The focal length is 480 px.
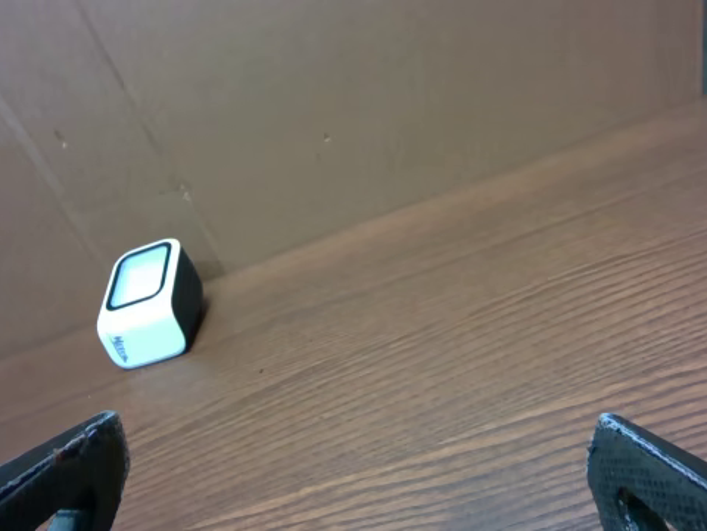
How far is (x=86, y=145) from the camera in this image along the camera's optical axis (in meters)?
0.570

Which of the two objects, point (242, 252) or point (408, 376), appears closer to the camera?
point (408, 376)

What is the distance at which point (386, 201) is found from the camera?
0.634m

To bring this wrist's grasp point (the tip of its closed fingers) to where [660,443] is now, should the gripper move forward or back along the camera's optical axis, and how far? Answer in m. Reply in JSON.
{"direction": "back", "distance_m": 0.018}

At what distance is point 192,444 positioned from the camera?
1.261 feet

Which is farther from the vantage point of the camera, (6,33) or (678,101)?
(678,101)

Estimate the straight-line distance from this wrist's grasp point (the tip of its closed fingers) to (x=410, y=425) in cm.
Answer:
24.6

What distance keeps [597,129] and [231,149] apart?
0.469 meters

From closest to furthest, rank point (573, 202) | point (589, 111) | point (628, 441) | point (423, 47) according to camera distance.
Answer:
point (628, 441) → point (573, 202) → point (423, 47) → point (589, 111)

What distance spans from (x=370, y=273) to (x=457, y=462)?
26.1 centimetres

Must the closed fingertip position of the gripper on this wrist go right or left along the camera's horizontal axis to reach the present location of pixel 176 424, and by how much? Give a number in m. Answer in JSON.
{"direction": "left", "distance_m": 0.154}

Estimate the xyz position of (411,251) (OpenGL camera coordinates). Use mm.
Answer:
(65, 16, -533)

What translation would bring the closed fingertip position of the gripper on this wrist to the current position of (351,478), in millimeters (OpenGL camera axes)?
(-2, -102, -212)

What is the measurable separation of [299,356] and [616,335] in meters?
0.257

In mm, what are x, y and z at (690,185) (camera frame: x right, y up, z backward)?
(325, 77, -455)

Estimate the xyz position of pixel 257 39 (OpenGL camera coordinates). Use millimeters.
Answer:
(-108, 255, -535)

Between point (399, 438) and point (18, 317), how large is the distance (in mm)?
605

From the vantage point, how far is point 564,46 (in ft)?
1.858

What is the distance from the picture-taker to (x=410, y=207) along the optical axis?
0.631 metres

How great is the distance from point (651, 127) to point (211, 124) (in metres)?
0.543

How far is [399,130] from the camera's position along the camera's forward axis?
1.951ft

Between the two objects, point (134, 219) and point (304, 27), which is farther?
point (134, 219)

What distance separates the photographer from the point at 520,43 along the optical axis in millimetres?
560

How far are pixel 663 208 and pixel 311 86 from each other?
392mm

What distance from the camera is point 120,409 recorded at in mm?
464

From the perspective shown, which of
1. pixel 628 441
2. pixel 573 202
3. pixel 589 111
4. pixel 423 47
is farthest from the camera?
pixel 589 111

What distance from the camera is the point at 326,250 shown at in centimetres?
60.8
